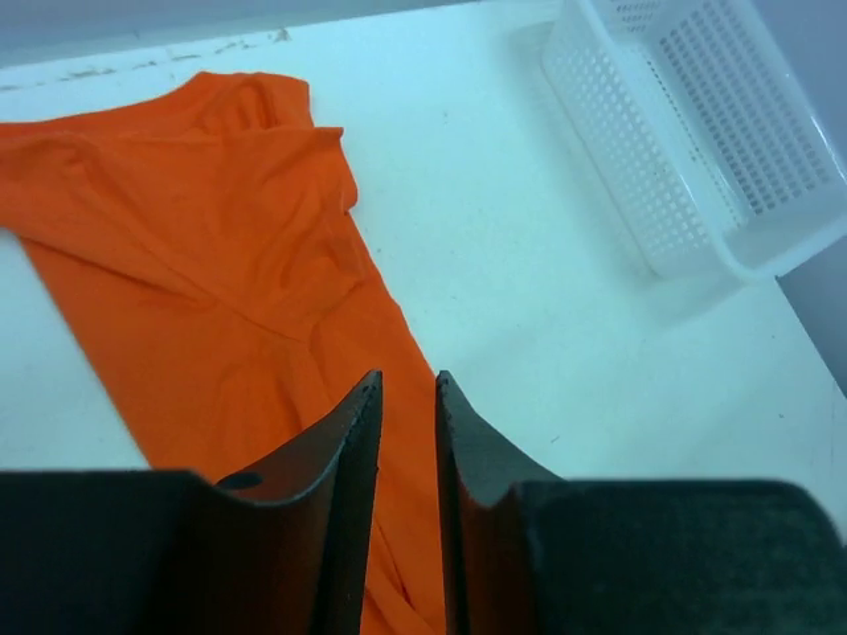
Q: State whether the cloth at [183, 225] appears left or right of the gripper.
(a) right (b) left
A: b
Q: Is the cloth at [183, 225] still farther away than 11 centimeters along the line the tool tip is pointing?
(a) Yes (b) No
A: a
